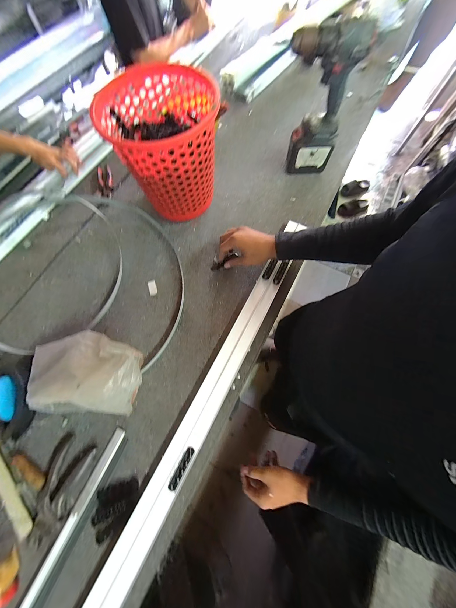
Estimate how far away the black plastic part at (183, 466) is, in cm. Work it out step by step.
Edge pixels: (192, 447), (170, 491)
True size ≈ 9.9 cm
Size in the image = √((192 − 170)² + (491 − 447)²) = 49 px
Focal length ≈ 210 px
Depth = focal length × true size ÷ size in the image = 210 × 9.9 ÷ 49 = 42.4 cm
